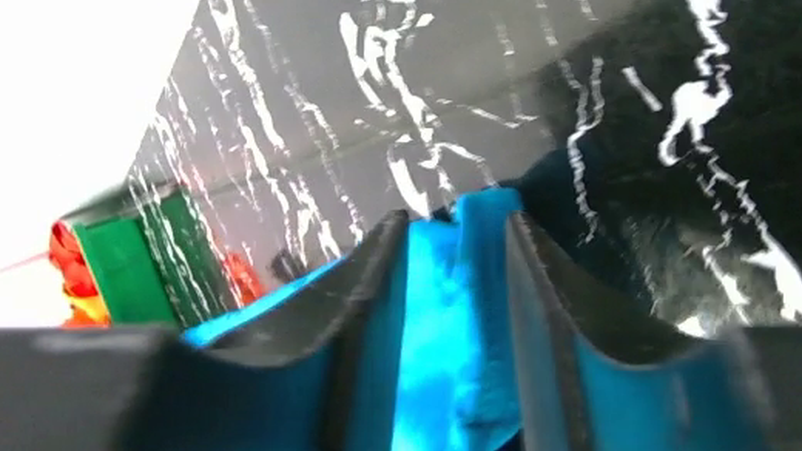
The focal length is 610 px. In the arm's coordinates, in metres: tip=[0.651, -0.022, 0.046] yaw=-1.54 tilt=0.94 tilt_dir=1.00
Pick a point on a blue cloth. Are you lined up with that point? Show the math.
Blue cloth: at (458, 414)
Going straight down, the gripper lands at: (533, 185)
Offset right in the picture ≈ 0.012 m, after correcting for the viewing angle (in raw pixels, the point is left of the landing spot)
Offset up in the picture ≈ -0.048 m
Picture right, in the arm's axes = (cos(yaw), sin(yaw)) = (cos(-1.54), sin(-1.54)) = (0.031, -1.000)
Picture up, in the arm's axes = (-sin(yaw), cos(yaw)) = (1.000, 0.031)
Move = offset right × picture right + offset up × picture up = 0.012 × (0.031, -1.000) + (-0.048) × (1.000, 0.031) = (-0.048, -0.013) m
Goal = tip + move = (0.651, -0.022) + (-0.048, -0.013) = (0.603, -0.035) m
Distance to move = √((-0.048)² + (-0.013)²) = 0.050 m
Lined up (within 0.02 m)? 0.050 ≥ 0.02, so no
